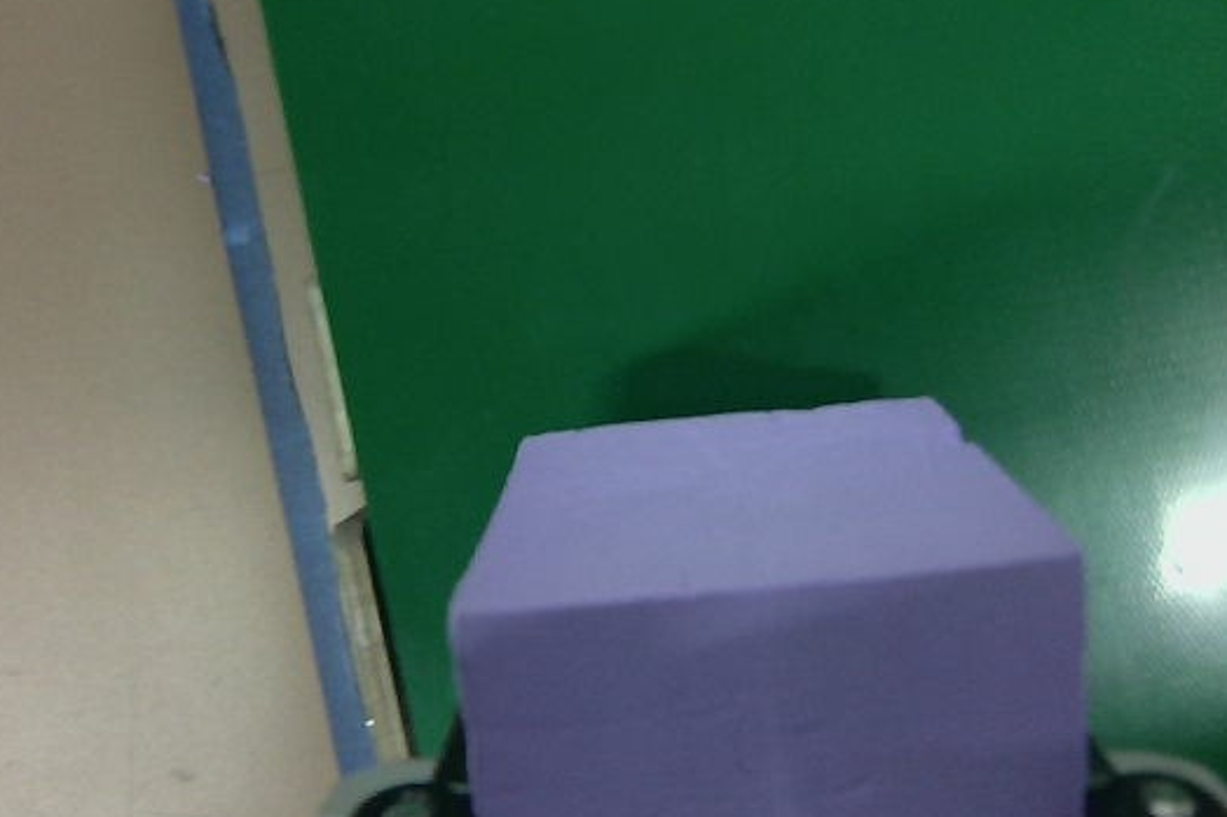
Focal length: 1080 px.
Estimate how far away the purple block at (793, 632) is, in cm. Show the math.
True size ≈ 6.3 cm
Edges: (453, 632), (1080, 632)
Size in the image = 1080 - 453 = 627 px
Depth = focal length · true size / size in the image = 1080 · 6.3 / 627 = 10.9 cm
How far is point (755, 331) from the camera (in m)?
0.166
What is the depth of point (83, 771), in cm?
24.9
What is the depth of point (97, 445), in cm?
24.7
